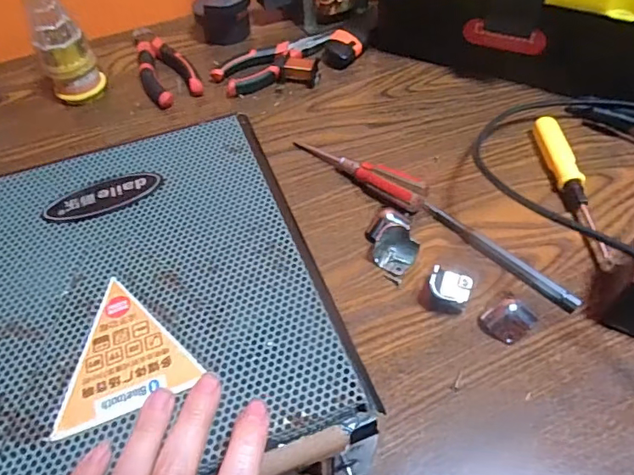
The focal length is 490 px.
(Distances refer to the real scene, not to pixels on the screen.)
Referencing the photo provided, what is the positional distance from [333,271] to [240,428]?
0.19m

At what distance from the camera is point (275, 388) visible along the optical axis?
8.43 inches

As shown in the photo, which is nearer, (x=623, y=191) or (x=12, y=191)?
(x=12, y=191)

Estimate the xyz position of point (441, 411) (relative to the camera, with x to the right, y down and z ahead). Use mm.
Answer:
(78, 110, 308)

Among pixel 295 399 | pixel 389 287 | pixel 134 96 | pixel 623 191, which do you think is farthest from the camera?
pixel 134 96

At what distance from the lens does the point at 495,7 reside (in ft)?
1.48

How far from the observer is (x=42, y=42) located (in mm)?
443

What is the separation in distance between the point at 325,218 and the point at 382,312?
98 millimetres

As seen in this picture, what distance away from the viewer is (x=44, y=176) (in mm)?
304

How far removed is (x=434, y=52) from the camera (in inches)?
20.29

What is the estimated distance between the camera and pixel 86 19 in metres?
0.62

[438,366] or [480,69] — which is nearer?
[438,366]

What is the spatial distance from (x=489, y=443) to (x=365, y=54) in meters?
0.41

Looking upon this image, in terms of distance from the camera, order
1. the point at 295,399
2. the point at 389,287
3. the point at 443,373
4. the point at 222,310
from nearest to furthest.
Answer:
1. the point at 295,399
2. the point at 222,310
3. the point at 443,373
4. the point at 389,287

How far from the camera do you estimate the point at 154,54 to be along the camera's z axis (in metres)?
0.53

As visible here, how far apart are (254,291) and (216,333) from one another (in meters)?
0.03

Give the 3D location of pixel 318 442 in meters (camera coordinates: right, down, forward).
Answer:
(0.001, 0.092, 0.219)

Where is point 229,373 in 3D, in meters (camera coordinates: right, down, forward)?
(-0.039, 0.061, 0.219)

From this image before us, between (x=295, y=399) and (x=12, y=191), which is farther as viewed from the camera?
(x=12, y=191)

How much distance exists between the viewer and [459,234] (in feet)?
1.28

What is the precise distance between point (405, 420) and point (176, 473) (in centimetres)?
16.7

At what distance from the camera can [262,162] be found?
31.3 centimetres

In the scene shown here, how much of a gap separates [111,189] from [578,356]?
1.041ft
